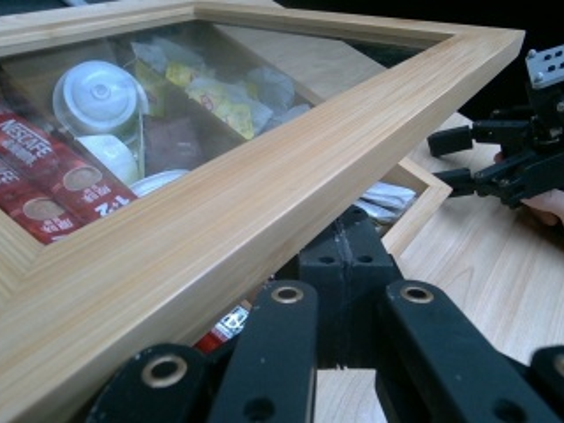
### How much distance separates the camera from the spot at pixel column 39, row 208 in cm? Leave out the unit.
15.7

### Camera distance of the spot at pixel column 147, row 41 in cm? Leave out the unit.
26.5

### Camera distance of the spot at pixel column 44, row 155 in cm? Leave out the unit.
17.1

